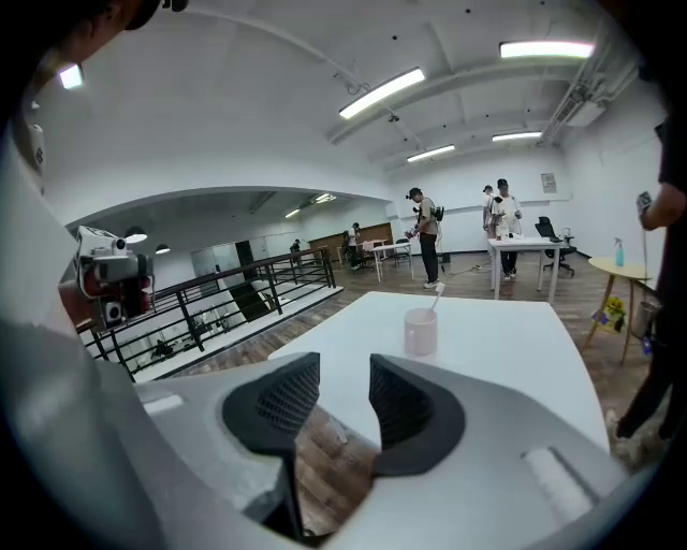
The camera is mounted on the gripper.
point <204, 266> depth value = 4.9 m
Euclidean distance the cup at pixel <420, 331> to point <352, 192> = 4.0 m
